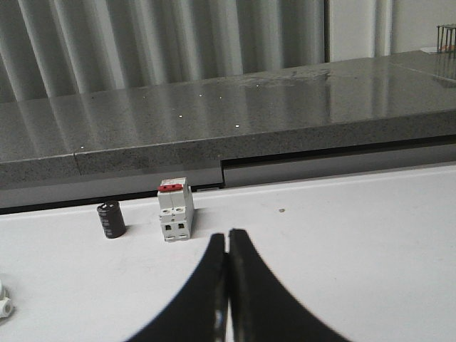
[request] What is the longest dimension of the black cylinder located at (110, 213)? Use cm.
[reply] 5.3 cm
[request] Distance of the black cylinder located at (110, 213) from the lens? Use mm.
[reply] 488 mm
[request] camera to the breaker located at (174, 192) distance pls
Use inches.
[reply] 18.3 in
